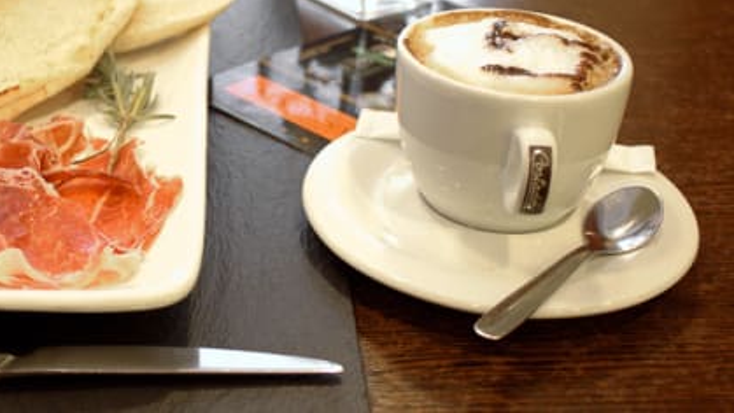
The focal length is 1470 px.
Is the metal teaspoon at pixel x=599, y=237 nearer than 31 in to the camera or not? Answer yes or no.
yes
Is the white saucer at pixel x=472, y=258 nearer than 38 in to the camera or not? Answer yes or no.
yes
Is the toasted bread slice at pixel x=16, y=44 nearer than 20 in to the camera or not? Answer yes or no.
no
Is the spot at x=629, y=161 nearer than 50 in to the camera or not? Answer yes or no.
yes
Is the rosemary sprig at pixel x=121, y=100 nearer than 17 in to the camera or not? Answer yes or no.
no
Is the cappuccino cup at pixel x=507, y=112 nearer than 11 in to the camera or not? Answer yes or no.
no
